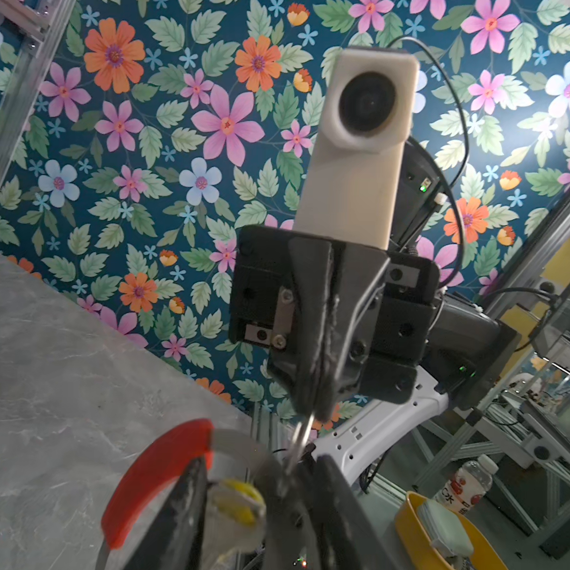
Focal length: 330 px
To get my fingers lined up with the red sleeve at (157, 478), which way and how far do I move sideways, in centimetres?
3.4cm left
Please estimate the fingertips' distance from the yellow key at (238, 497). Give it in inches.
0.7in
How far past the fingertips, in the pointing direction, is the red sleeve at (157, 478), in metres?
0.011m
